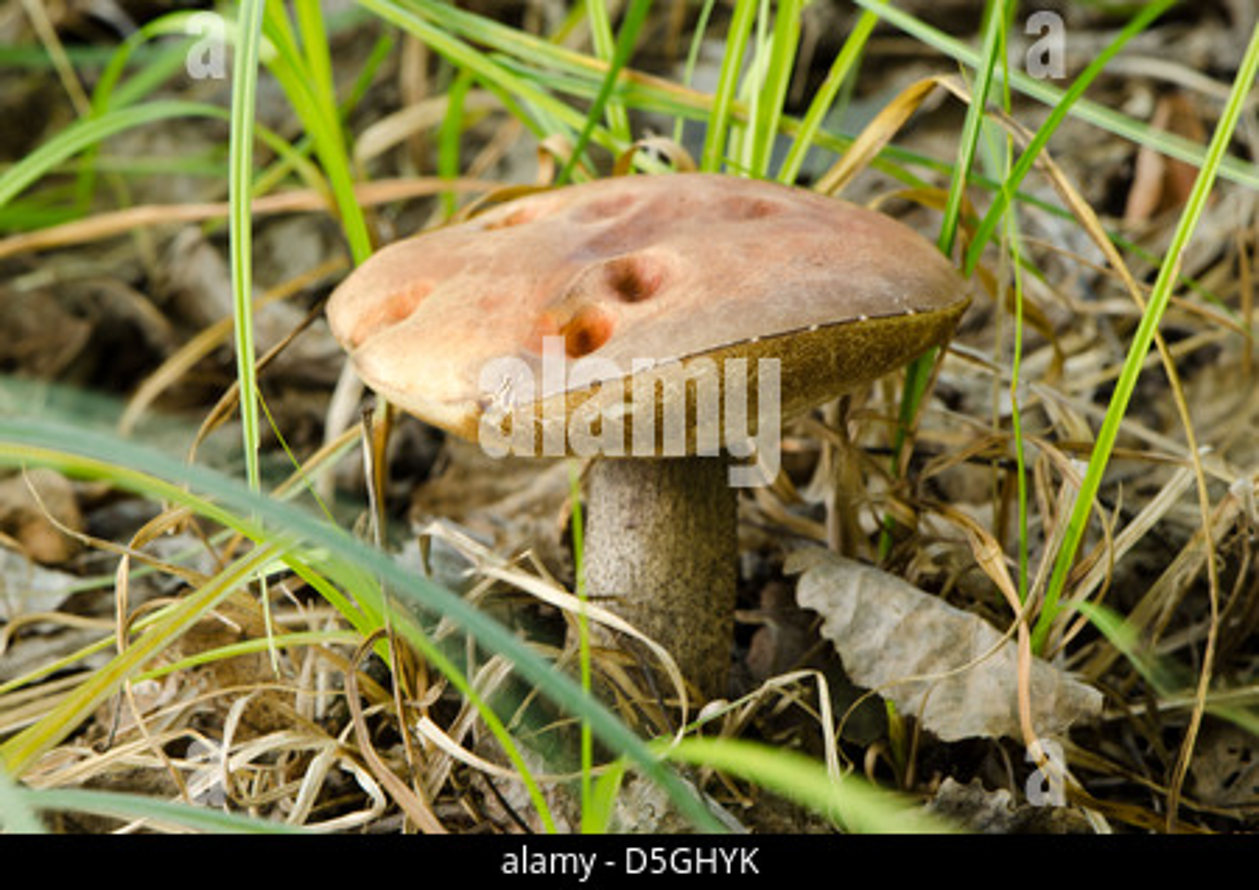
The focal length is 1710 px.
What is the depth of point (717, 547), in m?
0.285
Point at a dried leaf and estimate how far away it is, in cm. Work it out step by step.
Position in the image: (935, 656)
Edge pixels: (801, 586), (1067, 726)
Size in pixels = √((1067 − 801)² + (726 − 586)²) = 301 px
Actual size ≈ 4.9 cm
Depth = focal length × actual size ÷ size in pixels = 1710 × 4.9 ÷ 301 = 27.8 cm
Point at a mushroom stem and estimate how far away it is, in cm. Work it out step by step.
Position in the image: (667, 555)
Edge pixels: (639, 460), (712, 695)
Size in pixels = √((712 − 639)² + (695 − 460)²) = 246 px
Actual size ≈ 4.1 cm
Depth = focal length × actual size ÷ size in pixels = 1710 × 4.1 ÷ 246 = 28.5 cm
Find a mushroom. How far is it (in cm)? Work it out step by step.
Position in the image: (647, 359)
Edge pixels: (356, 365), (955, 326)
Size in pixels = √((955 − 356)² + (365 − 326)²) = 600 px
Actual size ≈ 8.7 cm
Depth = focal length × actual size ÷ size in pixels = 1710 × 8.7 ÷ 600 = 24.8 cm
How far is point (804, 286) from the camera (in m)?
0.237
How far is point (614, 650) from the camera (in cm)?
27.6
